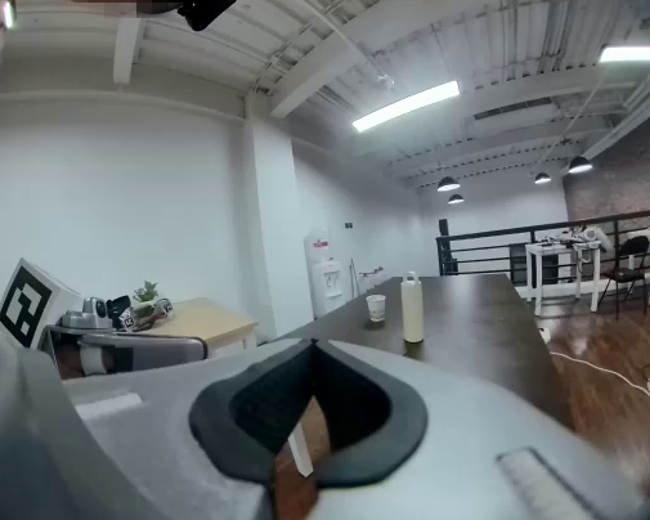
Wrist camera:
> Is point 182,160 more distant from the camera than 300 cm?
no
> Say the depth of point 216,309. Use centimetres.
111.4
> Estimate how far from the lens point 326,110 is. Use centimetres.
220.3
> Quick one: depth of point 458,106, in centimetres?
192.9
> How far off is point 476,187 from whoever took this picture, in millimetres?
4662
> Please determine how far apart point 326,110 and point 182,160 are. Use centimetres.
193.9
